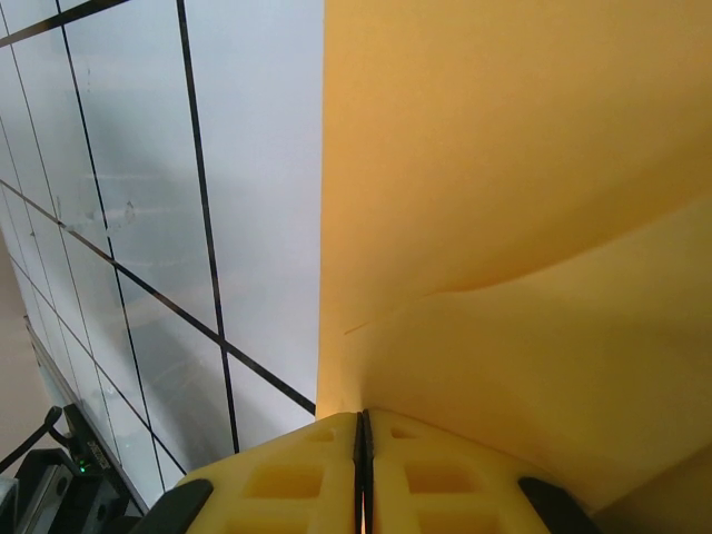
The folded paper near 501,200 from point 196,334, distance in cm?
12.5
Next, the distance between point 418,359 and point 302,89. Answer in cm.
5.4
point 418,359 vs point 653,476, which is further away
point 418,359
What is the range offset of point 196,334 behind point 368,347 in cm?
6.7
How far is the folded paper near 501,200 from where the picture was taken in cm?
6.0
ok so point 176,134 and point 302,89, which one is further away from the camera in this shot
point 176,134
